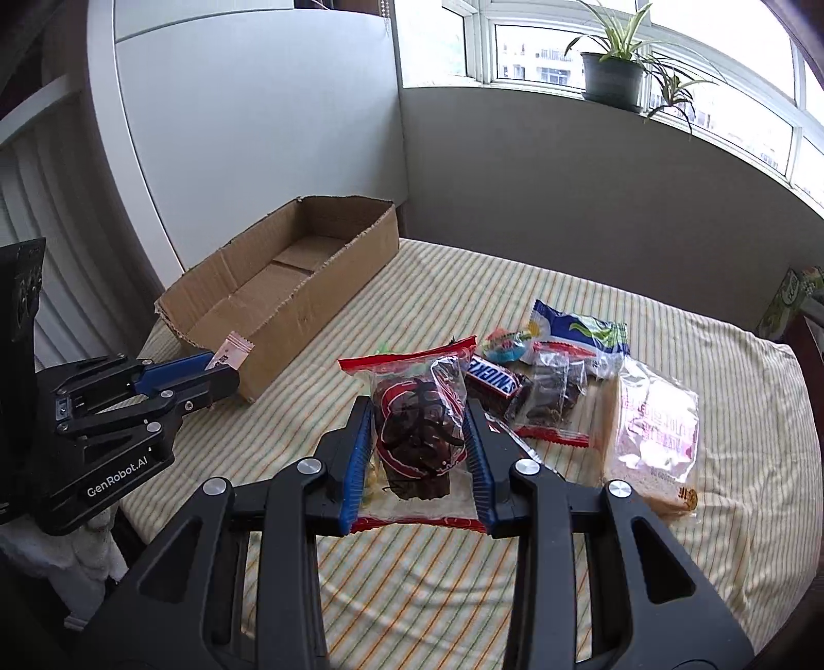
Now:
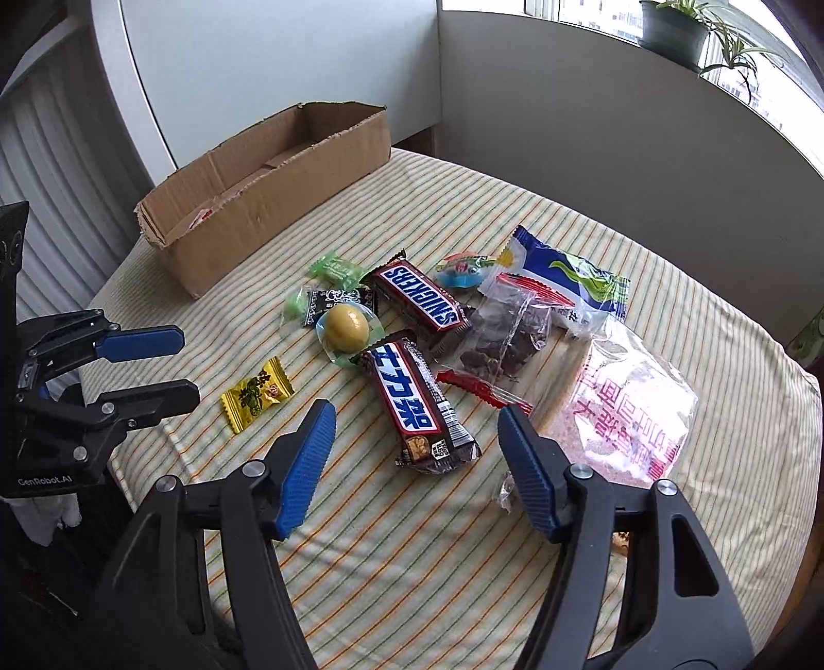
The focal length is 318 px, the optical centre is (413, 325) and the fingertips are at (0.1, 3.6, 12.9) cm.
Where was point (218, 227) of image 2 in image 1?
[274, 332]
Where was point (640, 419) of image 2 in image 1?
[666, 421]
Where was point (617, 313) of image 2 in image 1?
[624, 352]
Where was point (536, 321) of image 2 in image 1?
[577, 374]
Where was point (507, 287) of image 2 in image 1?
[548, 353]
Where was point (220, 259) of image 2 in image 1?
[274, 362]
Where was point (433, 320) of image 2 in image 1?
[501, 391]
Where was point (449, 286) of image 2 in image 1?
[501, 361]
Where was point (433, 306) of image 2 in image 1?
[497, 380]
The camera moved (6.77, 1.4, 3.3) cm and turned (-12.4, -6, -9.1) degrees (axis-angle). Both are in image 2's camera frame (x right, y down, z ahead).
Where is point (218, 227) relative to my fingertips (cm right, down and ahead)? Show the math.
Match in image 1: (274, 332)
Lens distortion: too large to triangulate
Depth by eye ≈ 19.7 cm
Right of the camera ≈ -14.7 cm
Down from the camera ≈ -7.3 cm
Offset = (right, down, depth) − fingertips = (-14.7, -7.3, 19.7) − (0.1, 3.6, 12.9) = (-14.8, -10.9, 6.8) cm
If I closed now, would that point be between the fingertips? no
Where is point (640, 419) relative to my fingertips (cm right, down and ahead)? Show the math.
Match in image 1: (666, 421)
Lens distortion: too large to triangulate
Depth by eye ≈ 11.7 cm
Right of the camera ≈ 10.7 cm
Down from the camera ≈ 4.5 cm
Offset = (right, down, depth) − fingertips = (10.7, 4.5, 11.7) − (0.1, 3.6, 12.9) = (10.6, 0.9, -1.2) cm
If I closed now, would that point be between the fingertips? no
